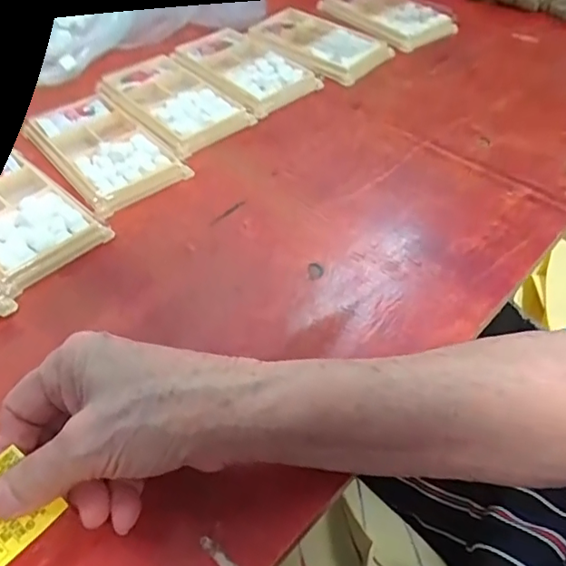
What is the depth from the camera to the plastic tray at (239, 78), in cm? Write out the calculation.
Edges: (175, 48), (322, 86)
True size parallel to the image plane ~ 13.9 cm
Size in the image = sqrt((322 - 175)**2 + (86 - 48)**2) = 152 px
Focal length ~ 550 px
Distance from the camera = focal length * true size / size in the image = 550 * 13.9 / 152 = 50.3 cm
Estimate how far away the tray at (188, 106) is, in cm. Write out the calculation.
Edges: (99, 85), (256, 122)
True size parallel to the image plane ~ 13.9 cm
Size in the image = sqrt((256 - 99)**2 + (122 - 85)**2) = 161 px
Distance from the camera = focal length * true size / size in the image = 550 * 13.9 / 161 = 47.5 cm
